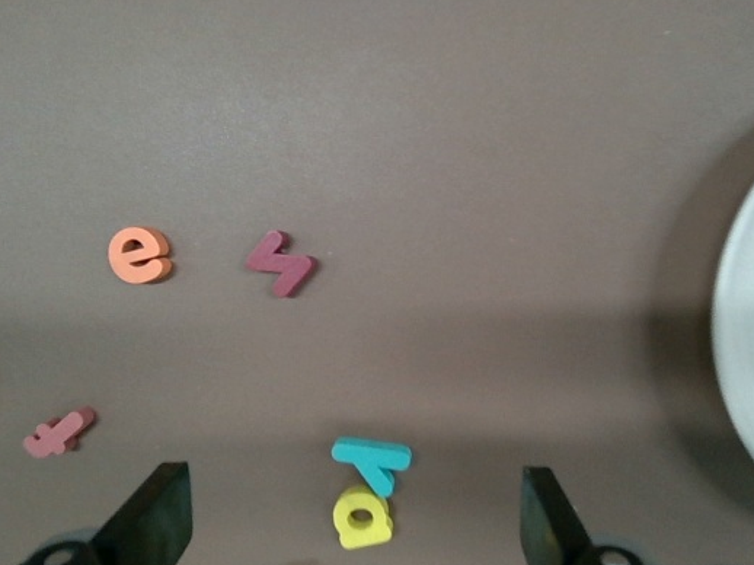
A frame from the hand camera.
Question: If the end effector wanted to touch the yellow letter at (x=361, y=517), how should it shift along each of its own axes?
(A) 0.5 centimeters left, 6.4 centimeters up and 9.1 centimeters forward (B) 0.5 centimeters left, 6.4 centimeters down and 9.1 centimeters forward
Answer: (B)

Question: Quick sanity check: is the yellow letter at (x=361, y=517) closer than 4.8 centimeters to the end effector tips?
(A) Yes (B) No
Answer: (B)

